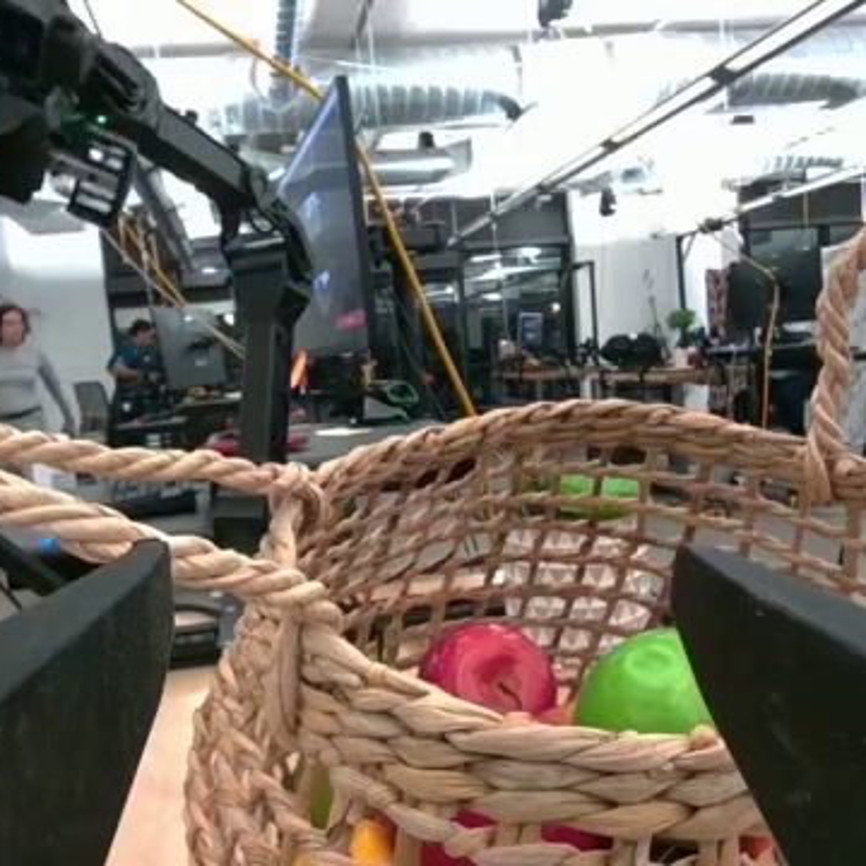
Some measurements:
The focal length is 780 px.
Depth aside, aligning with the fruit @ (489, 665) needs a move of 5.7 cm right and 20.3 cm down.
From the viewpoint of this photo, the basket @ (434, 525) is 42.7 cm away.
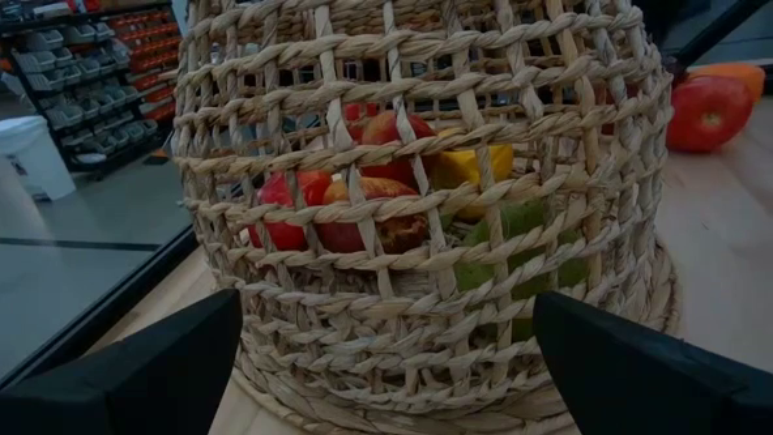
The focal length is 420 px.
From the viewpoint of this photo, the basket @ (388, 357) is 20.5 cm away.
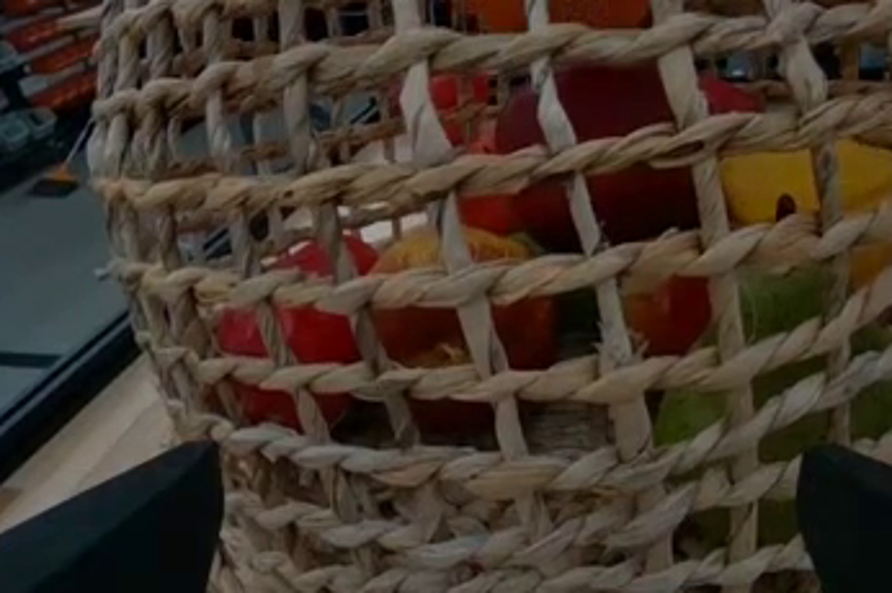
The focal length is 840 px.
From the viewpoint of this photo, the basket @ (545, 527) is 19.6 cm away.
